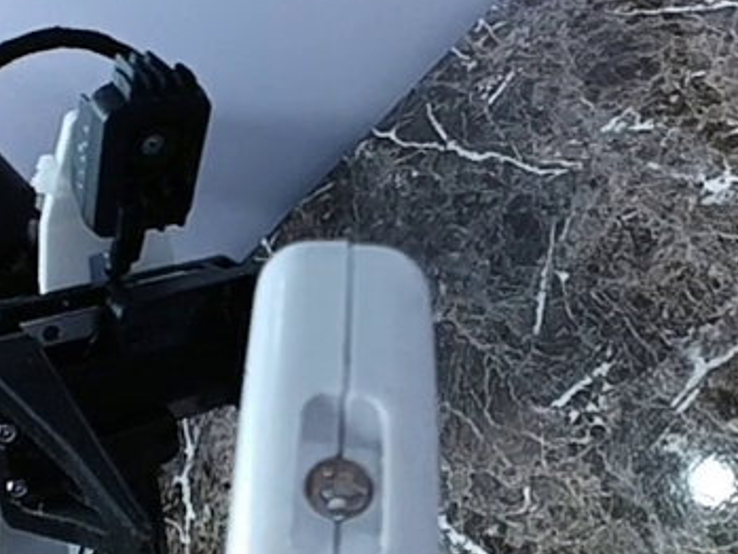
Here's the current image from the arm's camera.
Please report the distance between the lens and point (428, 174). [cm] 61.5
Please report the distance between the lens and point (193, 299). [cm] 24.4
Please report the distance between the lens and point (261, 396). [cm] 6.3
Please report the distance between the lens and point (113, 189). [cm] 20.6
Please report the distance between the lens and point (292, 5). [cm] 69.3
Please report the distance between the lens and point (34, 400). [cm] 18.2
